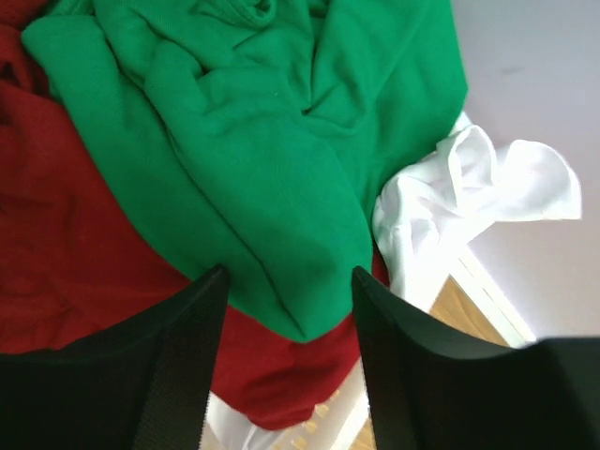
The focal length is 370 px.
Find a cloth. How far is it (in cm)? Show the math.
Location: (442, 201)
Edges: (381, 252), (552, 148)
Apparent size = √((552 − 381)² + (252 − 148)²) = 200 px
Actual size ≈ 10.8 cm
Depth = focal length × actual size ÷ apparent size = 370 × 10.8 ÷ 200 = 20.0 cm
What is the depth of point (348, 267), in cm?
15.7
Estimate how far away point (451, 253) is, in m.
0.19
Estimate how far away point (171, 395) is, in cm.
8.8
